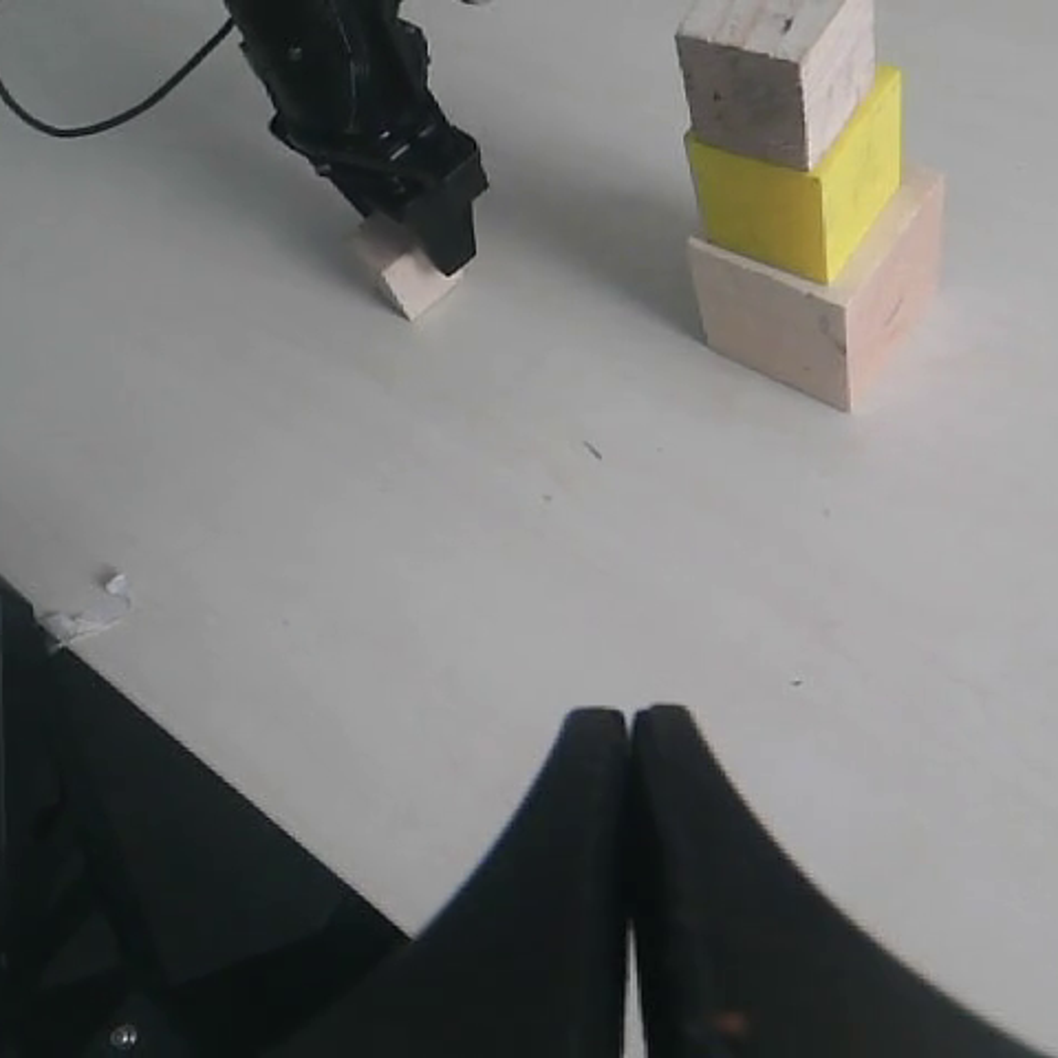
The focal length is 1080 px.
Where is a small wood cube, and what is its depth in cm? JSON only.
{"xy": [779, 71], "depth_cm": 35.7}
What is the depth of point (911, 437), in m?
0.485
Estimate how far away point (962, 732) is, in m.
0.419
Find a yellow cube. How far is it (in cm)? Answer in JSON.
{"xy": [799, 221], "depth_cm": 41.4}
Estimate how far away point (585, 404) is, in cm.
53.4
